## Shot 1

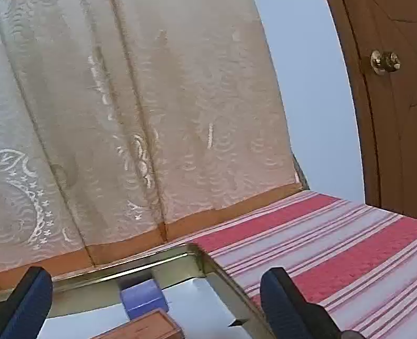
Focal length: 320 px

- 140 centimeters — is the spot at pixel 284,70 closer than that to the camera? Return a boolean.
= true
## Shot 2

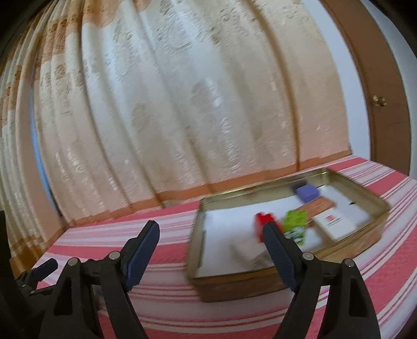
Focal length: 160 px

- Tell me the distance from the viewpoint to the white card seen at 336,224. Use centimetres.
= 15.8
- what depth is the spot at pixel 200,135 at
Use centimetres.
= 40.0
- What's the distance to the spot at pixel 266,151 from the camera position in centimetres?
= 42.4
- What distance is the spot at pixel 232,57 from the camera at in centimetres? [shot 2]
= 34.2
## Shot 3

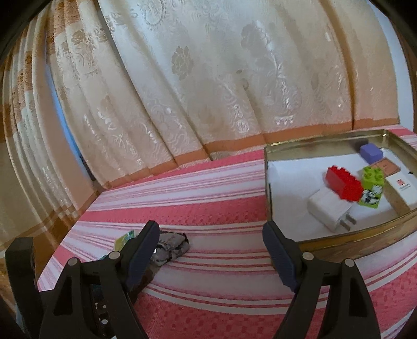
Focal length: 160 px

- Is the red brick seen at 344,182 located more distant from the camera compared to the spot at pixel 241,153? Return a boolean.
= false
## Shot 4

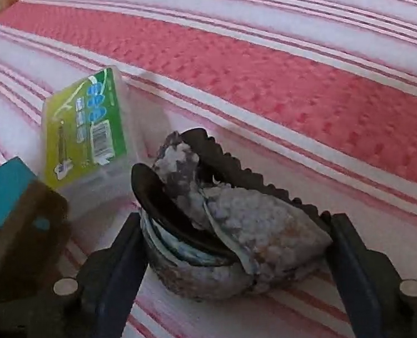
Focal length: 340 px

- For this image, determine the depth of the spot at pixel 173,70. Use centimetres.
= 21.0
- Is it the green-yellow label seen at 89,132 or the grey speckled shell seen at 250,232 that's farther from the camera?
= green-yellow label
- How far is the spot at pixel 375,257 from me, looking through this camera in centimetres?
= 8.9
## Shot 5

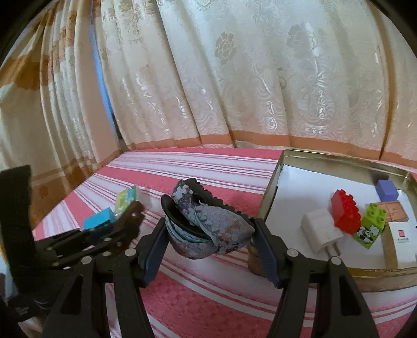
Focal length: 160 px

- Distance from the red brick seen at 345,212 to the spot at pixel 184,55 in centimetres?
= 42.9
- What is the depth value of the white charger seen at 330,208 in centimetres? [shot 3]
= 13.6
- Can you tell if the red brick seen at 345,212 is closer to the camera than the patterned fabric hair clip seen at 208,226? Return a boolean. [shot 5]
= false
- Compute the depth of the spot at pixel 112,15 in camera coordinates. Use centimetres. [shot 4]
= 28.3
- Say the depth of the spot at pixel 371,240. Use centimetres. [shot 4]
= 12.2
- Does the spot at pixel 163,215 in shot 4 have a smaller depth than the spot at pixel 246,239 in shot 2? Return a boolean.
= true
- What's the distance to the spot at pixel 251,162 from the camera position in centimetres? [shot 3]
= 34.4
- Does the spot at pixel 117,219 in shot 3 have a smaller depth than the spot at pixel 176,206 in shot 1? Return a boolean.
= true
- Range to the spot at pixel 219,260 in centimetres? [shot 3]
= 17.1
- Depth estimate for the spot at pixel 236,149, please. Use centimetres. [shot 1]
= 49.3
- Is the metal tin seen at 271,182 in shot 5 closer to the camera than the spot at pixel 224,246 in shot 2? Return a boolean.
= true
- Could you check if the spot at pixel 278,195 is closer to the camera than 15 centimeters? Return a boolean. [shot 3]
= false
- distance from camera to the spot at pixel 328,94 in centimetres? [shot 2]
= 33.5
